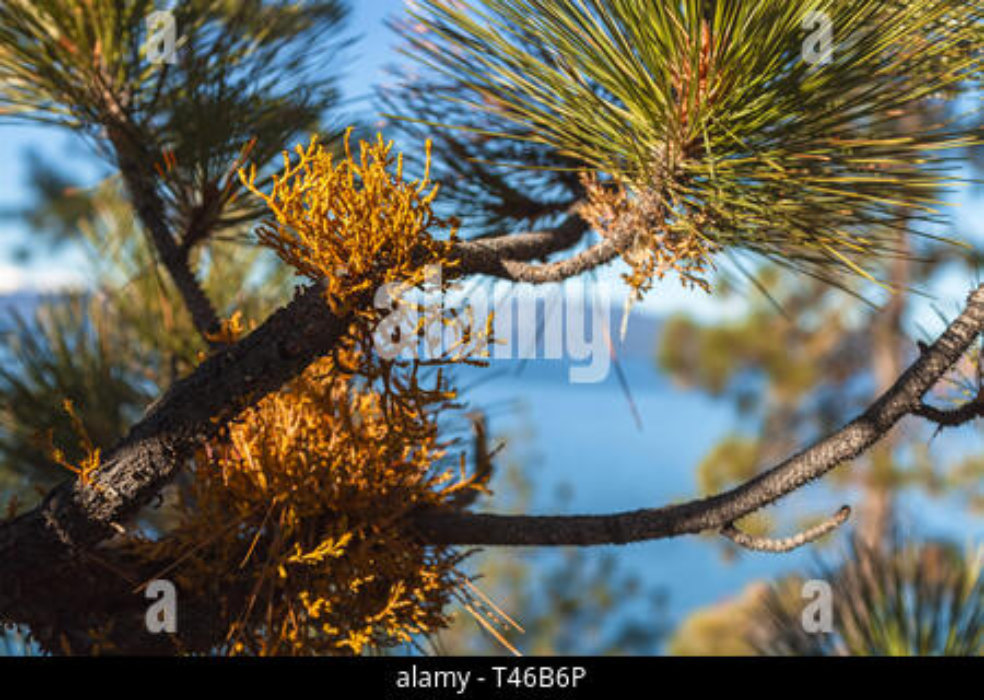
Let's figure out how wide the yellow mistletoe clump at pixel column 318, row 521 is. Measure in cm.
~19.0 centimeters
